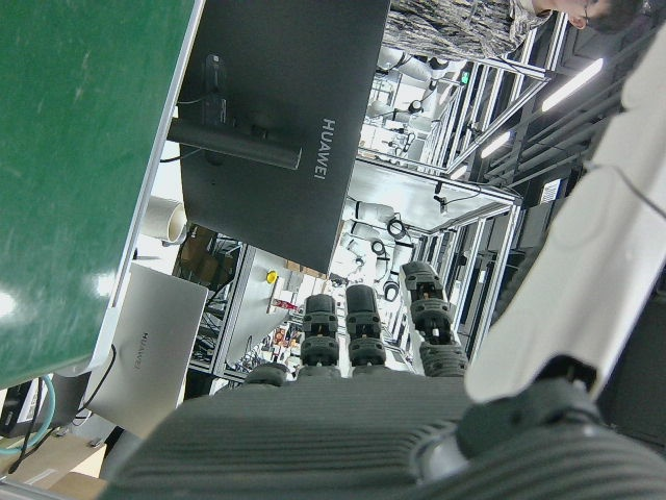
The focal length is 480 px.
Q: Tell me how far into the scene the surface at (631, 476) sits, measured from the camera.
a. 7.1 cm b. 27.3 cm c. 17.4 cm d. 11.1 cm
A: a
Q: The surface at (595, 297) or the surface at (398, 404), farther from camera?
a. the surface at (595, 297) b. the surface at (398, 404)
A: b
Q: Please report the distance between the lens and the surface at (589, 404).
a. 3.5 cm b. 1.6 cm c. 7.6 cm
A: c
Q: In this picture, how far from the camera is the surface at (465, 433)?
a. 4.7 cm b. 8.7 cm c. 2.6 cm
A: b
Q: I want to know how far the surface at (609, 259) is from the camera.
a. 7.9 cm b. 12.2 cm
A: a
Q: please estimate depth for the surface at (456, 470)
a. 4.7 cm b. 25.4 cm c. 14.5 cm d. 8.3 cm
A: d
